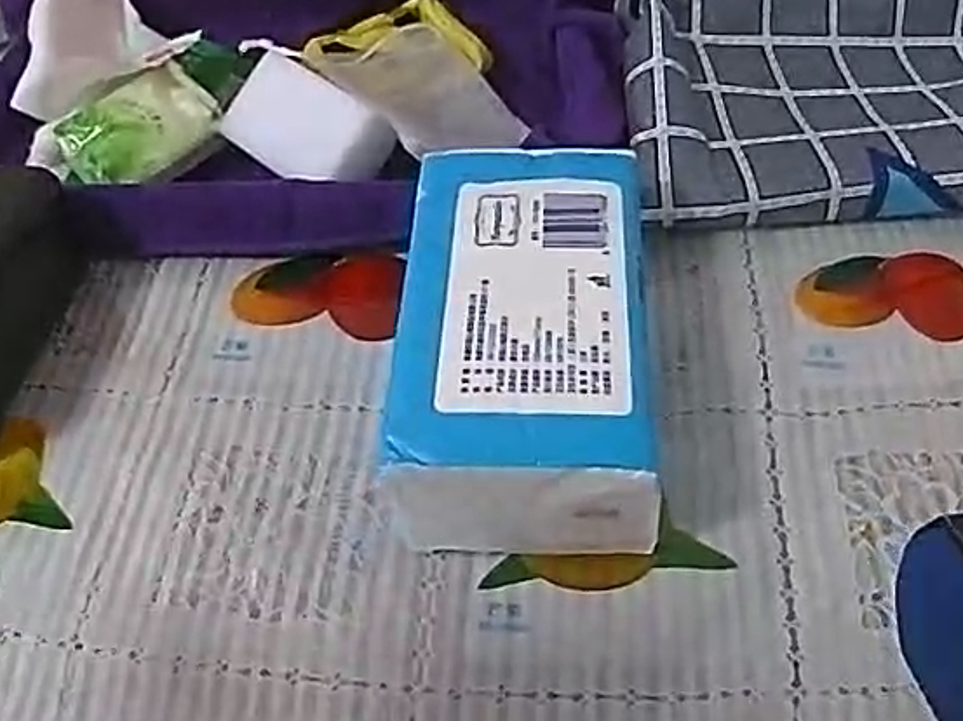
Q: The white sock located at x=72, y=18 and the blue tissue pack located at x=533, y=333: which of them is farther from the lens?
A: the white sock
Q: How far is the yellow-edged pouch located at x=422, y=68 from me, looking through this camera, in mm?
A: 546 mm from the camera.
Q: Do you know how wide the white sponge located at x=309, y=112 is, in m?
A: 0.050 m, roughly.
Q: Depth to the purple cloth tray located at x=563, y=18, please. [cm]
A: 55.6 cm.
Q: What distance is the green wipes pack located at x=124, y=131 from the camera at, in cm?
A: Depth: 50.9 cm.
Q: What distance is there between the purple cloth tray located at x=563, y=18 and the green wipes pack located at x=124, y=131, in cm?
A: Somewhere around 23.2 cm.
